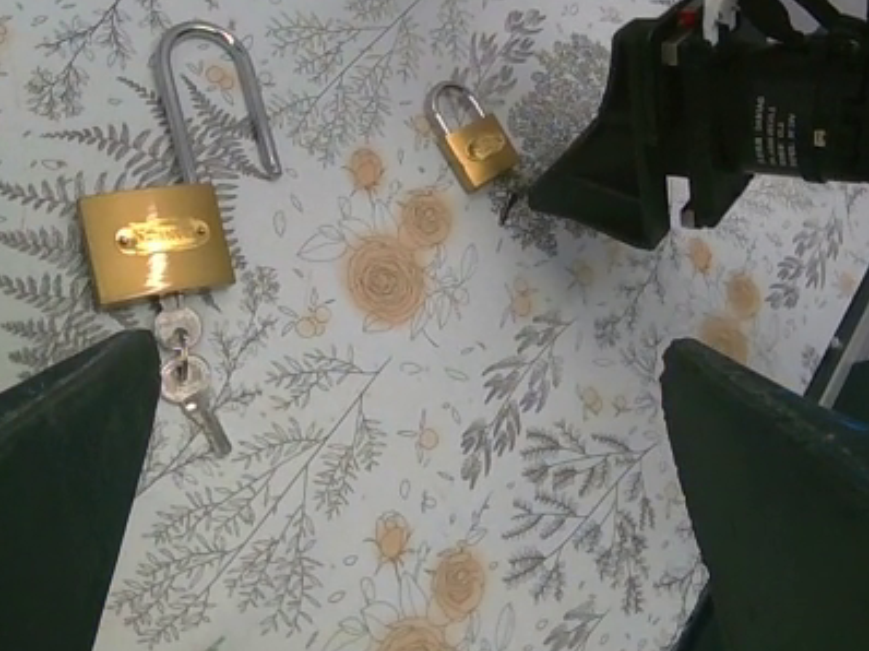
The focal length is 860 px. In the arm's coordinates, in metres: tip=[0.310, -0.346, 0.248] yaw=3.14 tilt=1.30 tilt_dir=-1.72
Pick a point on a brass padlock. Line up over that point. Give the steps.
Brass padlock: pixel (153, 241)
Where the gripper would land: (135, 486)
Error right in the picture: about -0.009 m, ignoring height (the point only appears right of the landing spot because of the viewpoint)
Error up in the picture: about 0.093 m
Picture right, in the arm's axes = (cos(yaw), sin(yaw)) = (cos(3.14), sin(3.14)) = (-1.000, 0.002)
Picture up, in the arm's axes = (-sin(yaw), cos(yaw)) = (-0.002, -1.000)
Move = error right * picture right + error up * picture up = -0.009 * (-1.000, 0.002) + 0.093 * (-0.002, -1.000) = (0.009, -0.093) m
New position = tip + move = (0.310, -0.346) + (0.009, -0.093) = (0.319, -0.439) m
Distance to move = sqrt(0.009^2 + (-0.093)^2) = 0.093 m
Lined up already (within 0.02 m)? 0.093 >= 0.02, so no
